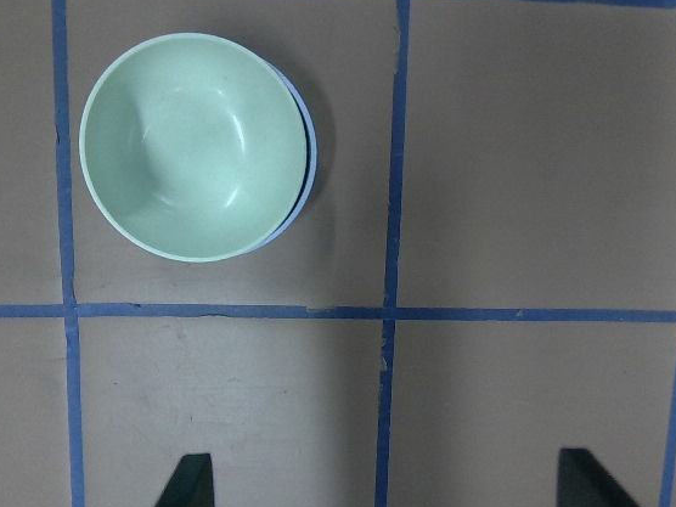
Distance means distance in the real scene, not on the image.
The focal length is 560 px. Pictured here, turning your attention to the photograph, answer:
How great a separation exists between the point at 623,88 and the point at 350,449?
13.67 inches

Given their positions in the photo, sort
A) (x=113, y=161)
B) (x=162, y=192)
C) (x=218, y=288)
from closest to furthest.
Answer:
(x=113, y=161) < (x=162, y=192) < (x=218, y=288)

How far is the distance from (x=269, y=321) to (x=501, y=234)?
190 millimetres

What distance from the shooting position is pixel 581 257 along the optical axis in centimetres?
43.8

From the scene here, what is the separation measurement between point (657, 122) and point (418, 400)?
0.280 metres

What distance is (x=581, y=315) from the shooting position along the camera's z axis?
44.5cm

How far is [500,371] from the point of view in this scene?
1.468 ft

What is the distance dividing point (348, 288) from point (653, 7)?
1.005 feet

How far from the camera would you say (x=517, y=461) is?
0.458 meters

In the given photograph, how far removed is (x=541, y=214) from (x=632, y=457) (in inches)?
8.65

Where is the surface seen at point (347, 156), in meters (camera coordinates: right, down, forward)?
(0.007, -0.072, 0.419)

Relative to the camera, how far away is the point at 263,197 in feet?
1.291

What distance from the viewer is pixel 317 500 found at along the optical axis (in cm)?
45.4

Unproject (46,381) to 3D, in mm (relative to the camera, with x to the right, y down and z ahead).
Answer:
(-223, 98, 429)

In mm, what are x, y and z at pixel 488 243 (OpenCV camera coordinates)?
(115, -7, 433)

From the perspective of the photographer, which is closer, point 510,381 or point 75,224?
point 75,224

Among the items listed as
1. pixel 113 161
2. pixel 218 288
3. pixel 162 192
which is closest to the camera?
pixel 113 161

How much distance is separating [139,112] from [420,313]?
0.248 m

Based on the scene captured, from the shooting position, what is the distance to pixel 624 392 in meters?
0.455

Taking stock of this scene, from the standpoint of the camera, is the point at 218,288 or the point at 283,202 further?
the point at 218,288

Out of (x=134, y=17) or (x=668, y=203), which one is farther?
(x=668, y=203)

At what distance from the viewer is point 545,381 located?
1.478 feet

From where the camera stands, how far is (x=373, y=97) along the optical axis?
1.359 ft
